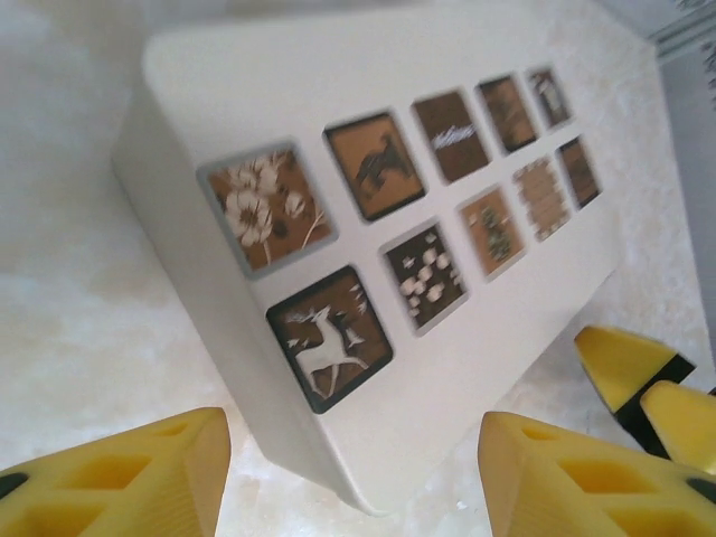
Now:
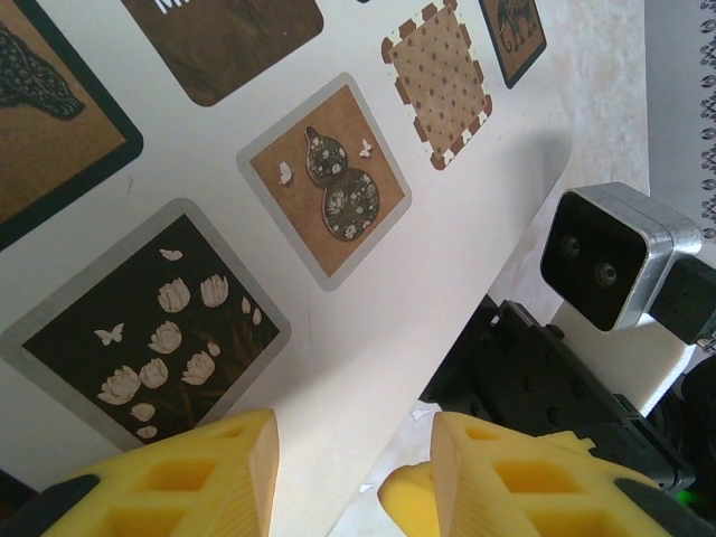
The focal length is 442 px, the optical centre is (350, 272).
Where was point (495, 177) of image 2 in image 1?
[571, 250]
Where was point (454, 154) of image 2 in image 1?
[548, 236]
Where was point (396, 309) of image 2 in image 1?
[518, 303]
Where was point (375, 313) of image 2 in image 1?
[508, 300]
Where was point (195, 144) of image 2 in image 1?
[444, 195]
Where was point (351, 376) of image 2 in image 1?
[496, 329]
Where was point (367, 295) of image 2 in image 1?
[504, 289]
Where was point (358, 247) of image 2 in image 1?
[499, 267]
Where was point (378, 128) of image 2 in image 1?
[512, 207]
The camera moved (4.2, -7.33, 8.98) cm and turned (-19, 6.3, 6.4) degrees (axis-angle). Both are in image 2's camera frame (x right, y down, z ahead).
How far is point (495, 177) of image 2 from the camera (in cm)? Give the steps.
In image 1: (571, 250)
Lens distortion: small
With the camera's turn undone = (571, 250) rotated by (19, -6.3, -6.4) degrees = (516, 76)
Disparity in y = 76 − 177 = -101 px
Pixels from centre = 76 − 272 = -196 px
Depth = (focal length × move down − pixels from centre × move ahead) ÷ disparity = (442 × (-7.33) − (-196) × 8.98) ÷ (-101) = (-3239.86 − (-1760.08)) ÷ (-101) = -1479.78 ÷ (-101) = 14.7 cm
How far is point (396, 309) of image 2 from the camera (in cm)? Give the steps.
In image 1: (518, 303)
Lens distortion: small
With the camera's turn undone = (518, 303) rotated by (19, -6.3, -6.4) degrees = (464, 139)
Disparity in y = 139 − 309 = -170 px
Pixels from centre = 139 − 272 = -133 px
Depth = (focal length × move down − pixels from centre × move ahead) ÷ disparity = (442 × (-7.33) − (-133) × 8.98) ÷ (-170) = (-3239.86 − (-1194.34)) ÷ (-170) = -2045.52 ÷ (-170) = 12.0 cm
